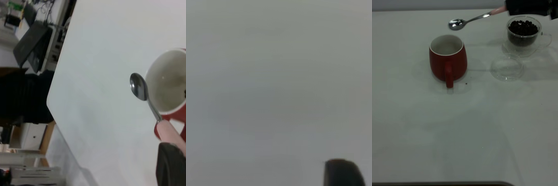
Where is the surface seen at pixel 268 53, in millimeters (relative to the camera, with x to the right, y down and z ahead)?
(-11, -41, 517)

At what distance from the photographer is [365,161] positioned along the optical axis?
0.474 meters

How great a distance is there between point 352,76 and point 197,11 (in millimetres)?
179

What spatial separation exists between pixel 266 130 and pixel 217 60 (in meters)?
0.091

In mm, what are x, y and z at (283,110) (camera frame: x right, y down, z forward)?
(4, 17, 492)

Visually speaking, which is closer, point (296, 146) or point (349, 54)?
point (296, 146)

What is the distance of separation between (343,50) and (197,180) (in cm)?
19.6

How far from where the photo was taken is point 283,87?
50.2 centimetres

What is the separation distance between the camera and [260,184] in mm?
463

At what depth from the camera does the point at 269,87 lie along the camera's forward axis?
502mm

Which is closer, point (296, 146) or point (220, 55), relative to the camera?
point (296, 146)

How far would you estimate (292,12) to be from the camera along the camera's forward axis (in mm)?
537

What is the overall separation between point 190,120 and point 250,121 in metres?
0.058

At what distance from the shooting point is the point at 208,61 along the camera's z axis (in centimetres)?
51.2

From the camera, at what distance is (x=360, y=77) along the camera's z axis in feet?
1.667

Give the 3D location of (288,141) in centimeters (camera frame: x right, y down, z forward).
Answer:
(0.9, 4.6, 48.0)

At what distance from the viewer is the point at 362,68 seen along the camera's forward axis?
0.513m

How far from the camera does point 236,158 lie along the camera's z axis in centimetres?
47.3

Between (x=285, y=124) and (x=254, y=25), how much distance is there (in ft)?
0.378

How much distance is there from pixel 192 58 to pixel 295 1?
5.05 inches
